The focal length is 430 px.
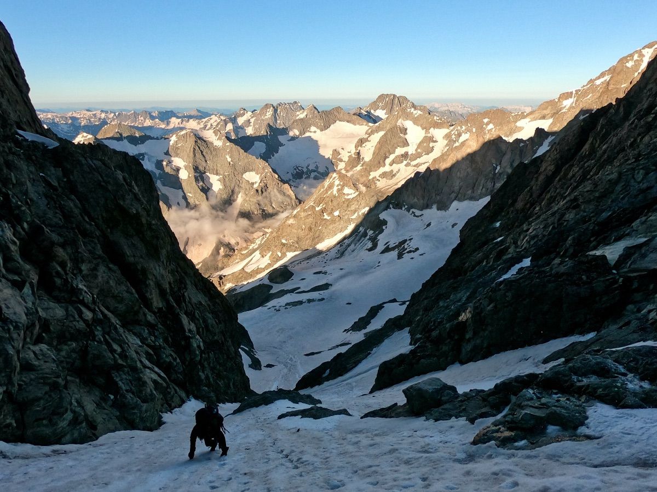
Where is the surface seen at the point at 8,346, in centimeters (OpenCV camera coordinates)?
(-937, 296, 1268)

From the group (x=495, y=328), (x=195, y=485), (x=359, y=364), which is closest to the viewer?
(x=195, y=485)

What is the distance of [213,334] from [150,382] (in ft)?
52.9

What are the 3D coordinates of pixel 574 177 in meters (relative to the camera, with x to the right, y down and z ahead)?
(19.49, -5.40, 34.28)

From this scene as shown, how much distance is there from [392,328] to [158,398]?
3188 centimetres

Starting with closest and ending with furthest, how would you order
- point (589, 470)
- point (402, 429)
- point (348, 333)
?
point (589, 470)
point (402, 429)
point (348, 333)

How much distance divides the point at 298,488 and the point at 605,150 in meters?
34.4

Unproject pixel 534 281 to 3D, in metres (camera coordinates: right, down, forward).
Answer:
(10.91, 1.90, 22.91)

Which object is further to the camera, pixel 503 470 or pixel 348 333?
pixel 348 333

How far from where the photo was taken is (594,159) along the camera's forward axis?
33.4 meters

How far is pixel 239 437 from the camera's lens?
15312 millimetres

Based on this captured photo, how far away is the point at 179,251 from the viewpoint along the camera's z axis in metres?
35.9

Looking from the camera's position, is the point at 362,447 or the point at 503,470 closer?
the point at 503,470

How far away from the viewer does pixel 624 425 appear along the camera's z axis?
26.6 feet

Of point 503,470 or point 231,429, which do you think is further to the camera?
point 231,429

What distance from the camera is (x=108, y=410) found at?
55.0ft

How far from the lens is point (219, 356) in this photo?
36312mm

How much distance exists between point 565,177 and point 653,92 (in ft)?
28.6

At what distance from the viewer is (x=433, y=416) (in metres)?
12.3

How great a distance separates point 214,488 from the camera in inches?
366

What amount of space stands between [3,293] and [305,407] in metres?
14.2

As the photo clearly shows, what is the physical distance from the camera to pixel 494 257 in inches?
1414

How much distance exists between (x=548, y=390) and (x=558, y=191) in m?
29.6
